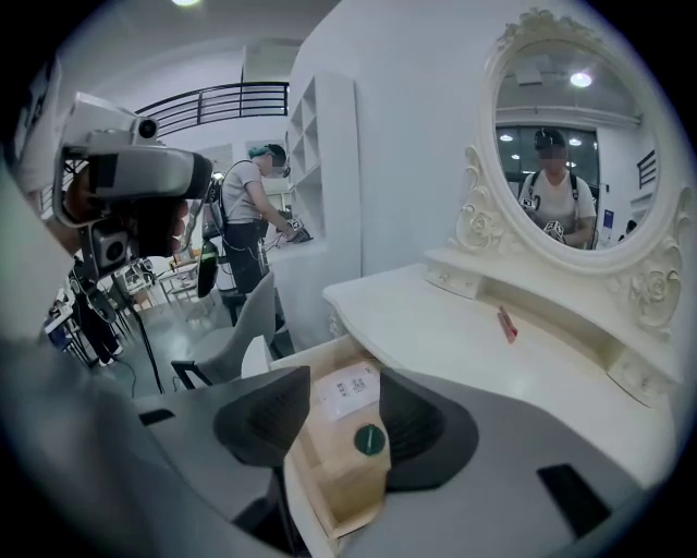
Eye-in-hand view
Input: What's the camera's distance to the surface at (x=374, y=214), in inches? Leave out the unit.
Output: 35.4
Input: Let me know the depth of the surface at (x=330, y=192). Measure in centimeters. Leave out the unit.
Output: 87.1
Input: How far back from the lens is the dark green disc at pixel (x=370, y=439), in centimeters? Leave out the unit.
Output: 22.1
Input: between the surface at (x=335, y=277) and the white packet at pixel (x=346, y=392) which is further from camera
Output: surface at (x=335, y=277)
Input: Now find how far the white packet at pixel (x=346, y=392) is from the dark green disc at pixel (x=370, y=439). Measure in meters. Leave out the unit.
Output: 0.112
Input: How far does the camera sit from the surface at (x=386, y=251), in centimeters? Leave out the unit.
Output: 89.4
